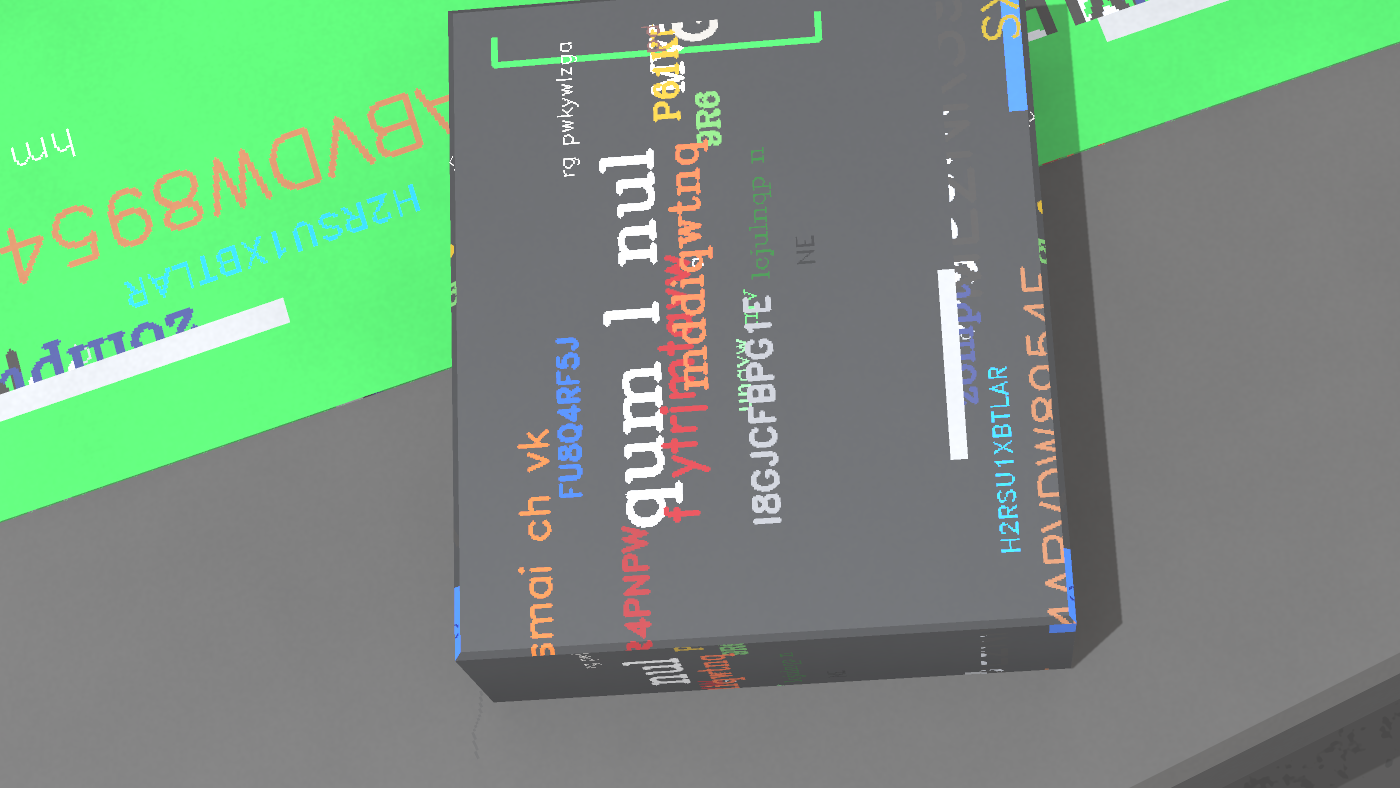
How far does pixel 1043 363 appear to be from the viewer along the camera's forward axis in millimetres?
315

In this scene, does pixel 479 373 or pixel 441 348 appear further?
pixel 441 348

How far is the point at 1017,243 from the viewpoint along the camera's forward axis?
32.0 cm

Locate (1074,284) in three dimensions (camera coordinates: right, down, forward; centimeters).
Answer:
(4.8, -1.4, 34.7)

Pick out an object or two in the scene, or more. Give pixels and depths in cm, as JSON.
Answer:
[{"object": "box", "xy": [750, 347], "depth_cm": 32.0}]

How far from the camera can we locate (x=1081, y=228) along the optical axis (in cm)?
34.9

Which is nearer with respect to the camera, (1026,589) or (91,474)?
(1026,589)

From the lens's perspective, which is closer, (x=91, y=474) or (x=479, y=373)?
(x=479, y=373)

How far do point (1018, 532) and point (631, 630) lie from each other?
46 mm

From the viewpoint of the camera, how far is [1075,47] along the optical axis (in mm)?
356

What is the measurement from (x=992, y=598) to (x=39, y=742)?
0.124m

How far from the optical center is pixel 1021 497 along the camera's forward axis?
0.311 m

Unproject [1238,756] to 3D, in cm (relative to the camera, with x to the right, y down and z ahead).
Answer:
(6.6, 4.4, 33.1)

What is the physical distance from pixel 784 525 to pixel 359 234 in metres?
0.080

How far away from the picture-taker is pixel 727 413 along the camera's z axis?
31.7cm

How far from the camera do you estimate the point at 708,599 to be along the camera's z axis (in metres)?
0.311

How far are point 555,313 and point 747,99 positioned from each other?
35 mm

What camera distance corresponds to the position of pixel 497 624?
313mm
